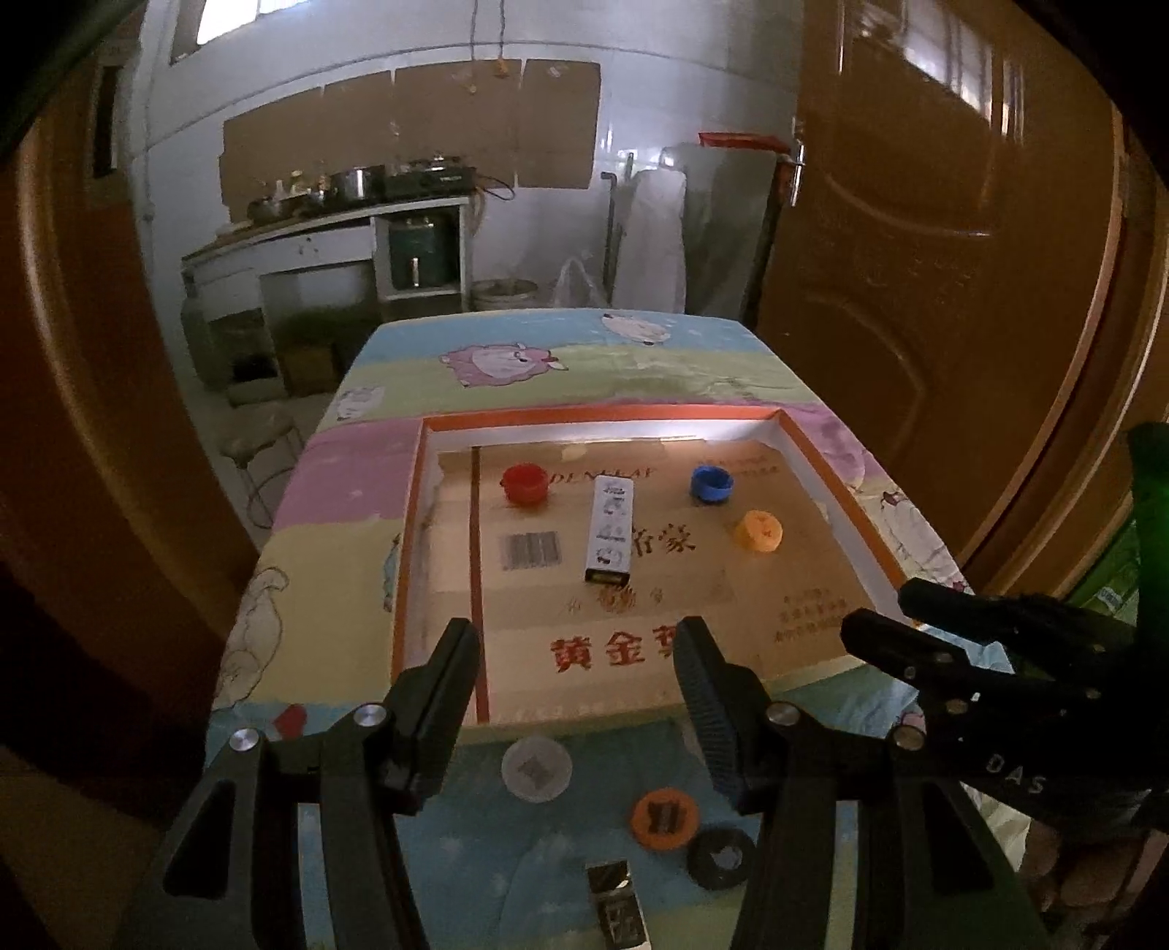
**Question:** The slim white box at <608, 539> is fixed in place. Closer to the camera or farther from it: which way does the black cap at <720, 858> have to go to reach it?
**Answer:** farther

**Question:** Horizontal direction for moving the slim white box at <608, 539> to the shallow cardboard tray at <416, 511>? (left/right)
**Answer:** left

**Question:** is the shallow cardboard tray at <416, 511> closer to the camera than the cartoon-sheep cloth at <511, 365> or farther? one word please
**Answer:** closer

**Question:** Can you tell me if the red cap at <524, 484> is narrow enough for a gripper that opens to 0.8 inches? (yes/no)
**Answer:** no

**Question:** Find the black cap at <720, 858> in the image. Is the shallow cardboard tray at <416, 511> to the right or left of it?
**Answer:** left

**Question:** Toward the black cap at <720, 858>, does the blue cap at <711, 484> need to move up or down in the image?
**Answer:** down

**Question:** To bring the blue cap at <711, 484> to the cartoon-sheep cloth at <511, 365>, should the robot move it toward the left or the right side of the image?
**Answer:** left

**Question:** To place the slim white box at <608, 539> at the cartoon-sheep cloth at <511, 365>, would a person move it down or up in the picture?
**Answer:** up

